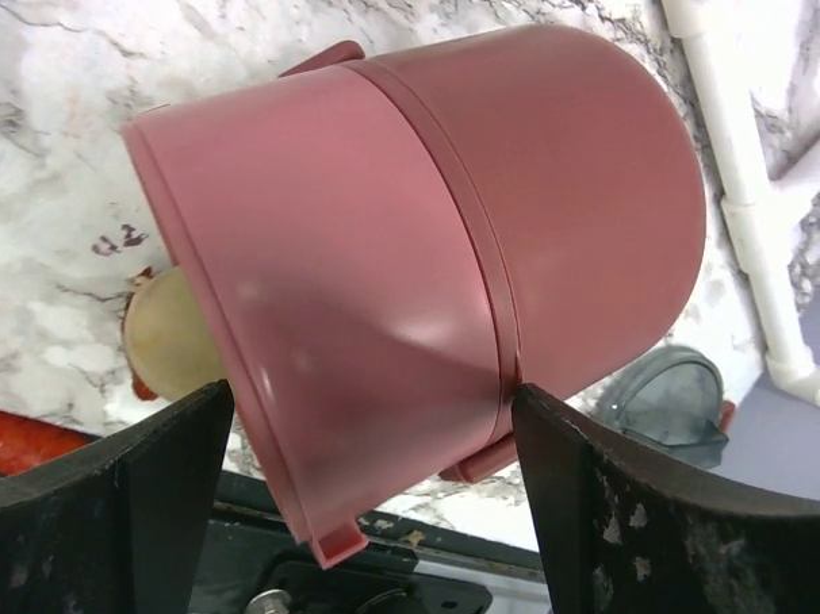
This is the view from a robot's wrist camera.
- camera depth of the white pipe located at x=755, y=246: 37.6 centimeters
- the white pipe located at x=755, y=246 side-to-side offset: right by 26.8 centimeters
